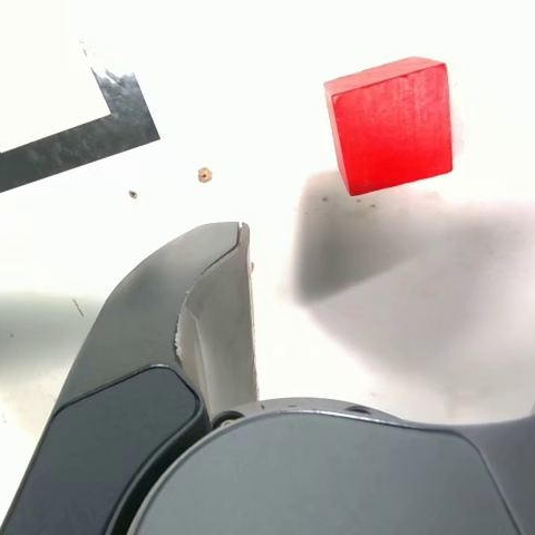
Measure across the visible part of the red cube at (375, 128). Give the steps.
Physical size ≈ 4.1 cm
Endpoints: (334, 138), (450, 110)
Size in pixels = √((450 − 334)² + (138 − 110)²) = 119 px
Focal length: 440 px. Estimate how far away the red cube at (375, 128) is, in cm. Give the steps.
Distance from the camera = focal length × physical size ÷ size in pixels = 440 × 4.1 ÷ 119 = 15.2 cm
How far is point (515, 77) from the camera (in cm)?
18.2
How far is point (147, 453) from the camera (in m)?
0.061
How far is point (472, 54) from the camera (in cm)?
17.9
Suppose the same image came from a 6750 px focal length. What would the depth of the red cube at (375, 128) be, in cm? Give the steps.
Distance from the camera = focal length × physical size ÷ size in pixels = 6750 × 4.1 ÷ 119 = 232.6 cm
